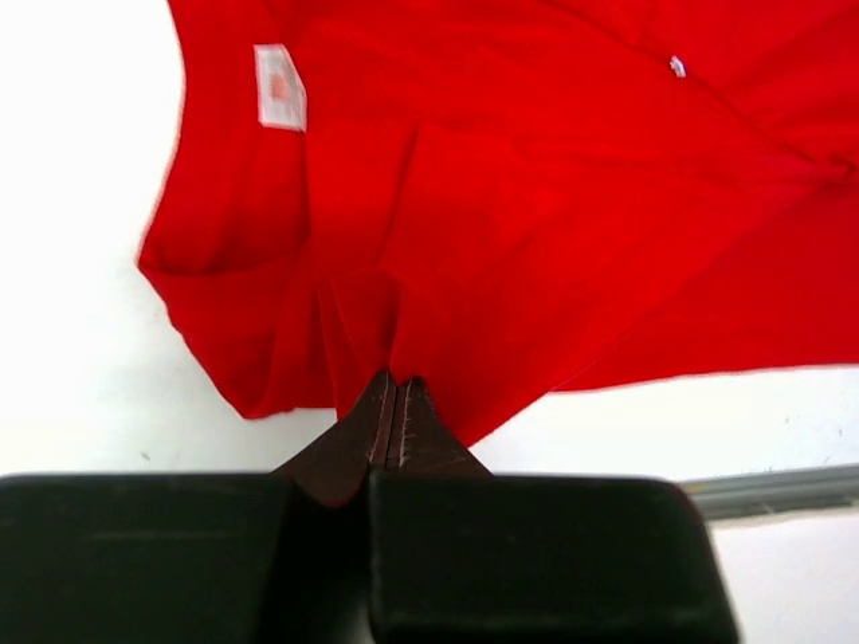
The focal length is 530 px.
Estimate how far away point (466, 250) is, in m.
0.221
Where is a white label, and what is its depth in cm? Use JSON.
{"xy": [279, 87], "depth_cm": 19.1}
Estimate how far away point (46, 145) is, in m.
0.186
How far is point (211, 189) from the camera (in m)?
0.198
